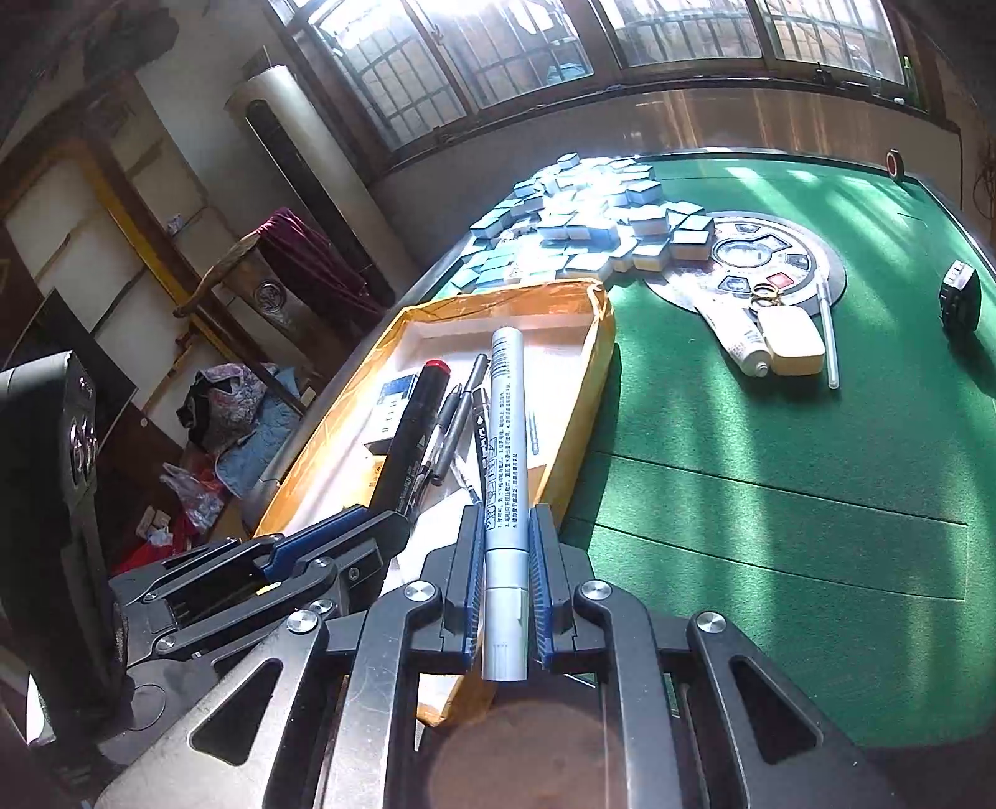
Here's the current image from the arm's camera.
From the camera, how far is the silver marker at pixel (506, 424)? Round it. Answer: 13 cm
